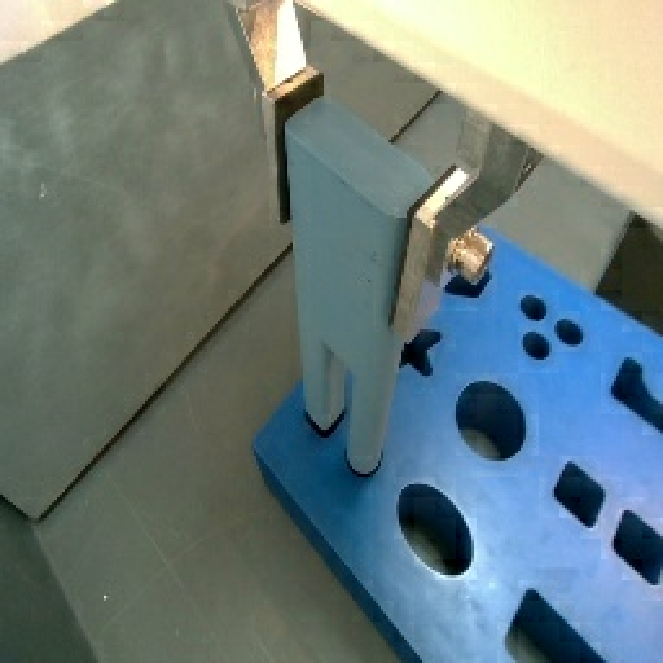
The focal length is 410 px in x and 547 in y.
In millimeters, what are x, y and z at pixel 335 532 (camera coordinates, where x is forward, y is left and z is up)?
(233, -7, -85)

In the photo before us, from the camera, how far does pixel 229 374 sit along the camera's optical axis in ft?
1.15

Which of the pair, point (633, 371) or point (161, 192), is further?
point (161, 192)

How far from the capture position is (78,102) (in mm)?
311

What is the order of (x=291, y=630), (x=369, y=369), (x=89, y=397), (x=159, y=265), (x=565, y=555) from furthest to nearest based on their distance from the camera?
1. (x=159, y=265)
2. (x=89, y=397)
3. (x=291, y=630)
4. (x=565, y=555)
5. (x=369, y=369)

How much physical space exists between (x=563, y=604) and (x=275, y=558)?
0.17 metres

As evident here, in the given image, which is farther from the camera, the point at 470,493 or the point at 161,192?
the point at 161,192

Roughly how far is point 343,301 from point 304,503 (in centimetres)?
12.5

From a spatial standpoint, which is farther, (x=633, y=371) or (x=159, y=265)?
(x=159, y=265)

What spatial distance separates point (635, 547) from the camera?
0.772ft

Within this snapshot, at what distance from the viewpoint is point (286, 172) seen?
144 millimetres

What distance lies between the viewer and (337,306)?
0.16 meters

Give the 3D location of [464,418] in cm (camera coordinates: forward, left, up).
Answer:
(29.6, -10.3, -4.6)

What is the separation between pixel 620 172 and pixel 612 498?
22.6 cm

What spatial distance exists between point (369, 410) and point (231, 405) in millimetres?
179

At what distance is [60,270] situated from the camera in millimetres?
303

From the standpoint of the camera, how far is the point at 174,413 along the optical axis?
336 mm

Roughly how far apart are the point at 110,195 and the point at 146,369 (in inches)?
4.27

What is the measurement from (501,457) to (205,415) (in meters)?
0.23

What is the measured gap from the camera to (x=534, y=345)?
29.3 centimetres

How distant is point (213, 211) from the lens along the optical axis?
1.209 ft

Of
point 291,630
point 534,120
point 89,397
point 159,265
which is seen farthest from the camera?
point 159,265

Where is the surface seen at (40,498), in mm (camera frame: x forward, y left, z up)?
(295, 208, -91)
